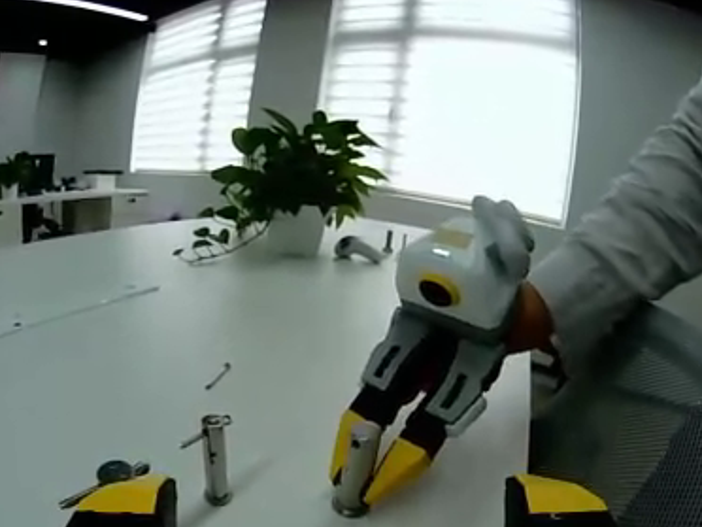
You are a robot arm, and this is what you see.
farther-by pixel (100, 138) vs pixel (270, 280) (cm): 323
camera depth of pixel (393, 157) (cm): 259
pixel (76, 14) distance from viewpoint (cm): 317
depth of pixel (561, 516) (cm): 7
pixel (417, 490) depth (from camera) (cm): 24
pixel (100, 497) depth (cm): 8
